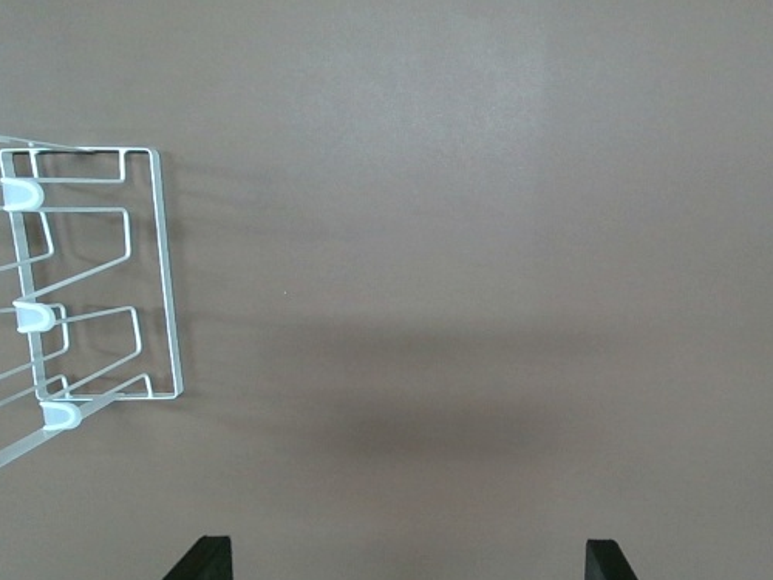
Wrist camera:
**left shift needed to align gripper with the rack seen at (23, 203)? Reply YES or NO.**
YES

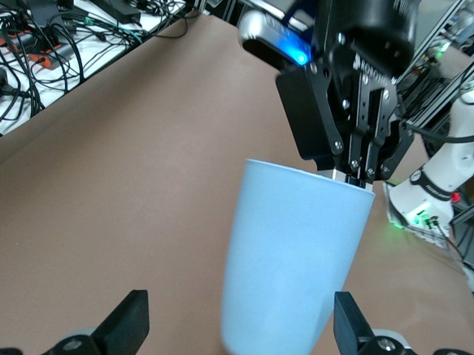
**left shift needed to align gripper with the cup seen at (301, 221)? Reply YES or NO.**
NO

